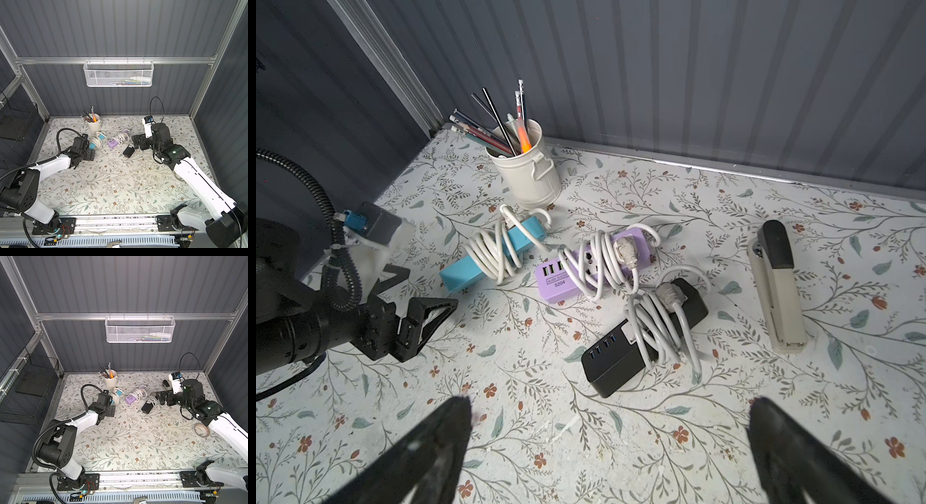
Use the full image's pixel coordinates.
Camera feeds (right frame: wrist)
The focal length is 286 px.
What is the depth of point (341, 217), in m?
0.275
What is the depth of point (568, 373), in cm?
37.3
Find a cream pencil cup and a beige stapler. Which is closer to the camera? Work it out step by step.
Cream pencil cup: pixel (526, 172), depth ≈ 45.5 cm
Beige stapler: pixel (777, 287), depth ≈ 33.9 cm
Compare the depths: 33.9 < 45.5
Closer: beige stapler
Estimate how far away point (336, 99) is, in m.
0.577
